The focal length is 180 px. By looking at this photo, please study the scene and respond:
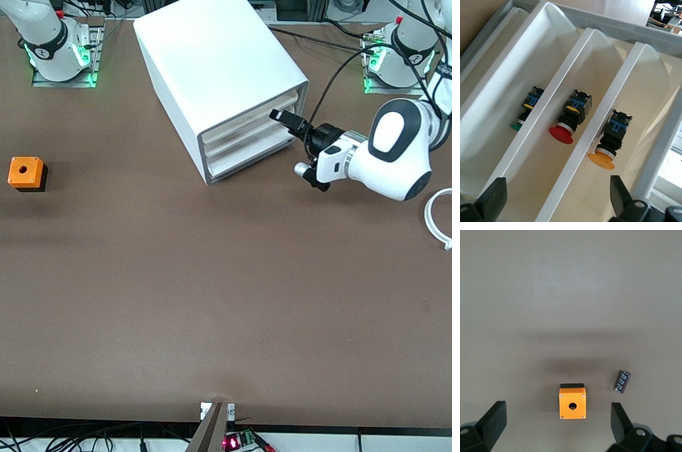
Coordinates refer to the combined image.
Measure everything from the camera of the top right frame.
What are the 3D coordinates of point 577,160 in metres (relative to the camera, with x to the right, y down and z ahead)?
(0.006, 0.050, 0.180)

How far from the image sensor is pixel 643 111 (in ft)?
1.247

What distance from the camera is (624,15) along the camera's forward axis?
773 millimetres

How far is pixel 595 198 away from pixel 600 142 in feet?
0.951

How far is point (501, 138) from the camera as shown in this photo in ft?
0.911

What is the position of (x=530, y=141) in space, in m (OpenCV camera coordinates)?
(-0.049, 0.036, 0.215)

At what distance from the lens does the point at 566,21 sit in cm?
23.7

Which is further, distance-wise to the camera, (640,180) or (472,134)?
(472,134)

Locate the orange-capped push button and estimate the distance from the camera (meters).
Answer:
(608,141), 0.250 meters

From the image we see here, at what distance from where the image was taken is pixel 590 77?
0.973 feet

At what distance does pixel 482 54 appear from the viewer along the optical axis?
0.839 ft

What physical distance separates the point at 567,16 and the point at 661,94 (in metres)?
0.188

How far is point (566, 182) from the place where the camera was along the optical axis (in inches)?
6.81

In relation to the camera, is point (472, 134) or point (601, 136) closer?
point (472, 134)

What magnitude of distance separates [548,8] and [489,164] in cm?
23.9

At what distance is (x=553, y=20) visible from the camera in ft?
0.802

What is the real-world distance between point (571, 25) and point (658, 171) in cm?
20.4

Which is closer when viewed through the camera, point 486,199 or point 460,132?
point 486,199
